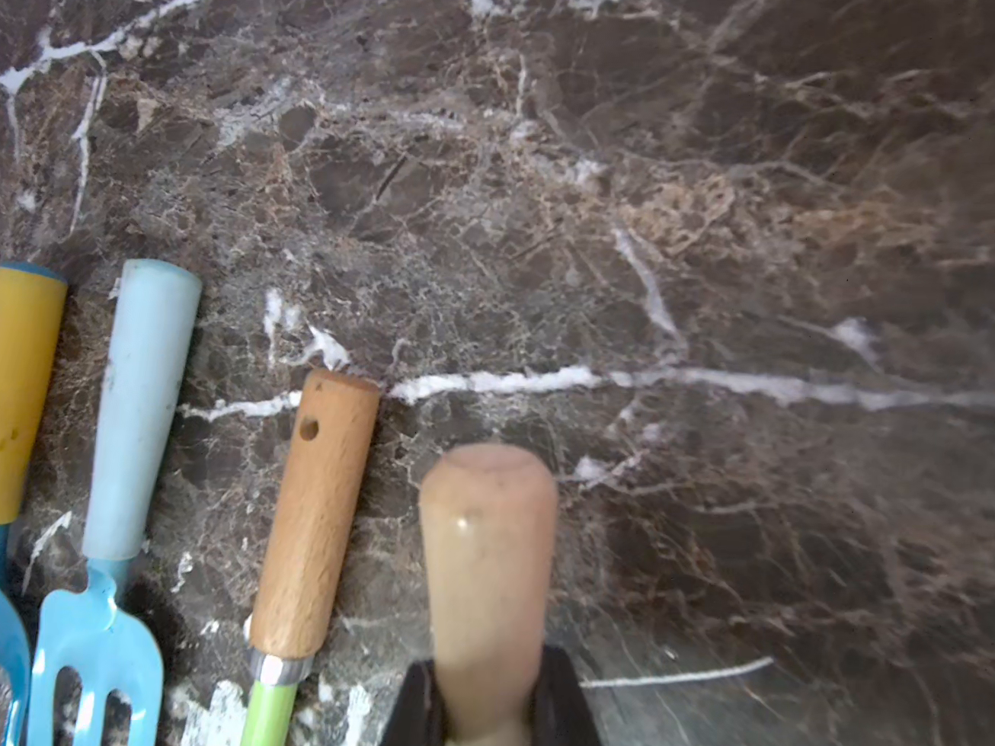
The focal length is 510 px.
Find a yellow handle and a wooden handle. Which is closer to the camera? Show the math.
Yellow handle: pixel (28, 290), depth ≈ 21.0 cm
Wooden handle: pixel (318, 484), depth ≈ 14.7 cm
Comparison: 14.7 < 21.0
Answer: wooden handle
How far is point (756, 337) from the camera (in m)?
0.134
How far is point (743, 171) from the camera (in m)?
0.139
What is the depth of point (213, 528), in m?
0.188
